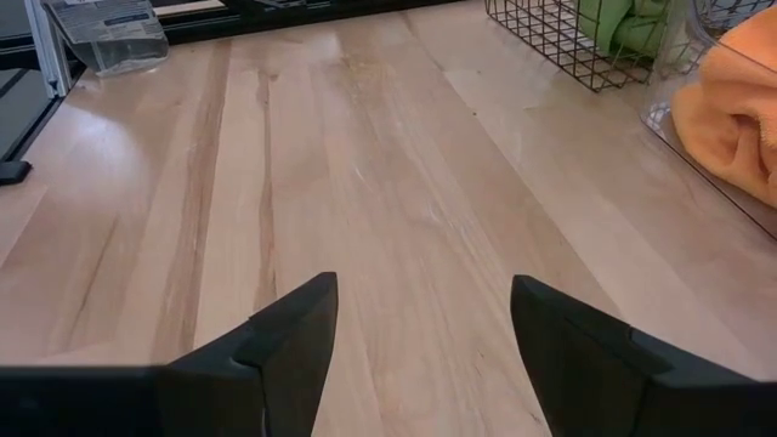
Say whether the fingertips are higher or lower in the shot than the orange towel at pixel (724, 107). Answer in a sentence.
The fingertips are lower in the shot.
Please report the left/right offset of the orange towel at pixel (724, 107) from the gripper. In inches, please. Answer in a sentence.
The left/right displacement of the orange towel at pixel (724, 107) relative to the tool tip is 8.7in right.
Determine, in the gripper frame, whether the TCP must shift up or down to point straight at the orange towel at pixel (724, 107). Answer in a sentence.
In the gripper frame, the vertical direction toward the orange towel at pixel (724, 107) is up.
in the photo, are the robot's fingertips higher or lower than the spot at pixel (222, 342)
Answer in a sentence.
The robot's fingertips are higher in the photo.
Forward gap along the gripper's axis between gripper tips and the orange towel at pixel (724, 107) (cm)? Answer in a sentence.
The forward offset of the orange towel at pixel (724, 107) from the gripper's fingertips along the gripper's axis is 18.7cm.
